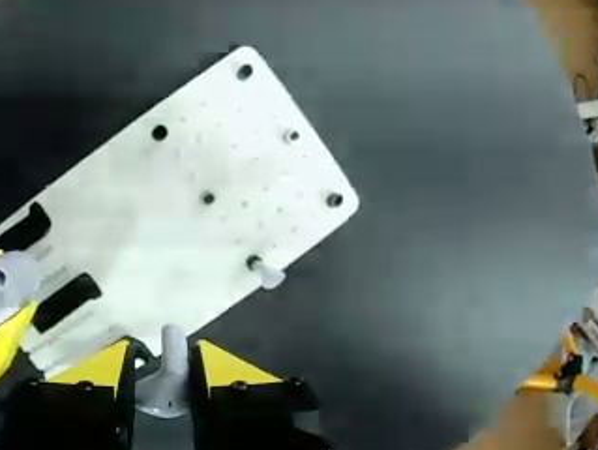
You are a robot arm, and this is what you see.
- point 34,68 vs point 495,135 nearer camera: point 34,68
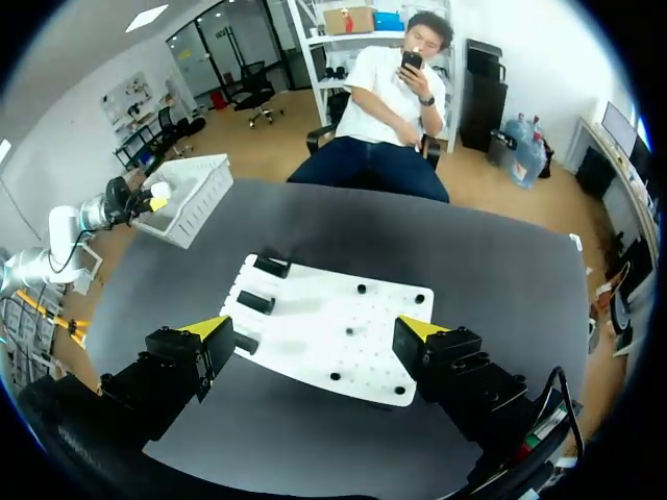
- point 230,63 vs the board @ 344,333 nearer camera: board @ 344,333
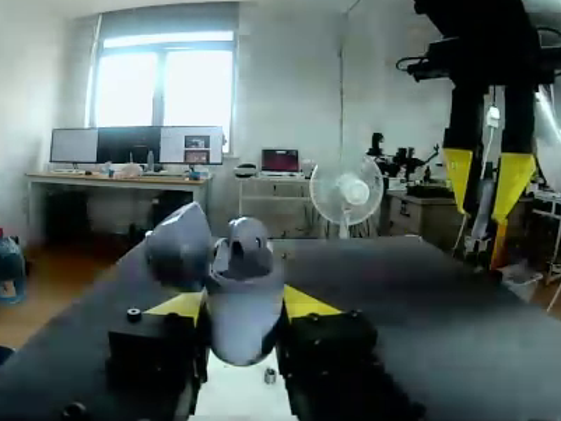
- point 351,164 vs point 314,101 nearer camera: point 351,164
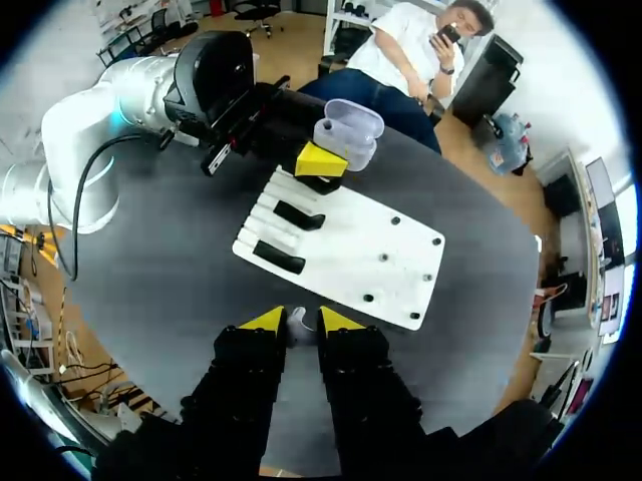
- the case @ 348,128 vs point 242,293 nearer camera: case @ 348,128
